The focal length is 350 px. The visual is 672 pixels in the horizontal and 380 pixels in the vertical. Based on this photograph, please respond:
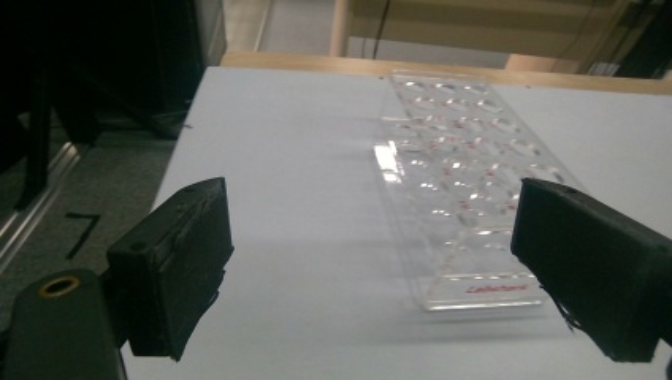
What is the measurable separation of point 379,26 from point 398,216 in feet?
4.642

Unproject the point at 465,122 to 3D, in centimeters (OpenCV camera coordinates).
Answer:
(8.3, -4.3, 22.1)

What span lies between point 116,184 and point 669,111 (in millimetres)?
1356

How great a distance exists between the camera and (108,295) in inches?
2.45

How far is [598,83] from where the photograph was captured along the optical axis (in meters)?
0.538

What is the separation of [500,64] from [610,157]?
7.265 ft

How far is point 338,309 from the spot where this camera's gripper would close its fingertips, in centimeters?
10.2

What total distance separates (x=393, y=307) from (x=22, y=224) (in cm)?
121.7

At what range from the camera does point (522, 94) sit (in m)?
0.431

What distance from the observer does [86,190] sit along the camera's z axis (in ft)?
3.616

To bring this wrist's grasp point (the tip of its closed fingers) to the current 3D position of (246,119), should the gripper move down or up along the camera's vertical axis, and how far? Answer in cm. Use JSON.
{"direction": "up", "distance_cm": 6.7}

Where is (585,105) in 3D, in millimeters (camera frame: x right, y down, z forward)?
(313, -106, 427)

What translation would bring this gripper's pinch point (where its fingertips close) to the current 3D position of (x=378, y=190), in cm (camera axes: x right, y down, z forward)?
(2.3, -0.1, 15.6)

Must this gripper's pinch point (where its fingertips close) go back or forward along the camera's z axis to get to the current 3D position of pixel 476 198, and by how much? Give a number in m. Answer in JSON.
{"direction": "forward", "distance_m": 0.055}

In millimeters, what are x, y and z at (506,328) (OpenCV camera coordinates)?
(97, 79, 194)

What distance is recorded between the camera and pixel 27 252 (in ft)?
3.014

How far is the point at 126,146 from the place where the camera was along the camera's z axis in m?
1.287

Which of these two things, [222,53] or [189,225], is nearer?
[189,225]

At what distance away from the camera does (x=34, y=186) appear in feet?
3.429

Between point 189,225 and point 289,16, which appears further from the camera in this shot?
point 289,16

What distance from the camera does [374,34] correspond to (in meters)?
1.485

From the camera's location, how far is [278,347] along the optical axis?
0.171 m

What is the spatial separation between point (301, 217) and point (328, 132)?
0.109m

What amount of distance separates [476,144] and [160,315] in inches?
7.40

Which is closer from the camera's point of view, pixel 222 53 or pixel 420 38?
pixel 420 38

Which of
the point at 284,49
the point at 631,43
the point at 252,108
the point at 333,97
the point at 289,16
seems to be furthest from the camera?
the point at 289,16

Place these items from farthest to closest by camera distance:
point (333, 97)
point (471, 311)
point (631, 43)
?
point (631, 43) → point (333, 97) → point (471, 311)
